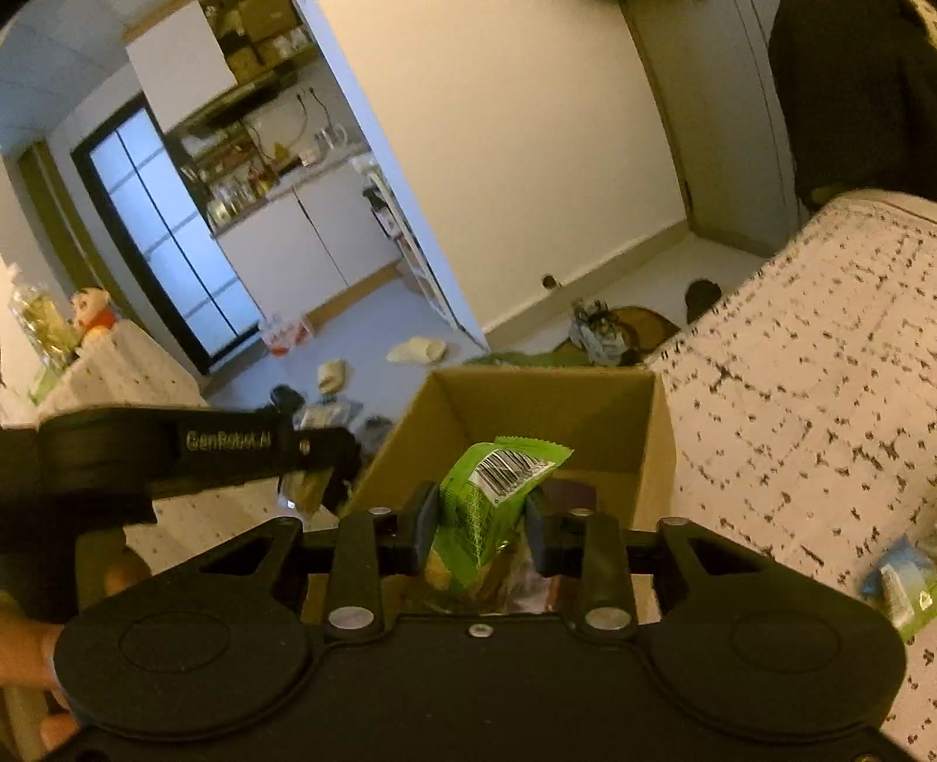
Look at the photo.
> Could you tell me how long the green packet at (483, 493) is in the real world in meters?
0.046 m or so.
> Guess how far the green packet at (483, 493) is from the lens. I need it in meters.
0.121 m, roughly.
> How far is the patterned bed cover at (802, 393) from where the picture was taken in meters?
About 0.264 m from the camera.
